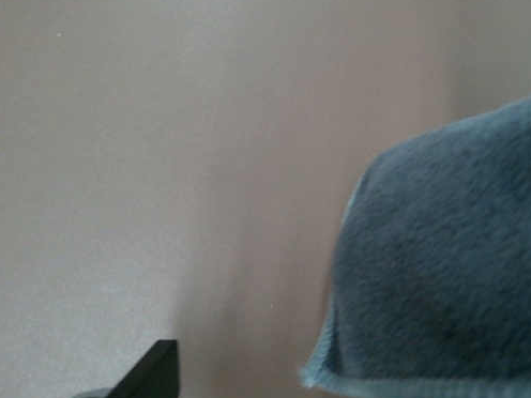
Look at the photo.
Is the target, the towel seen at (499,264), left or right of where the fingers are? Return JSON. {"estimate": "right"}
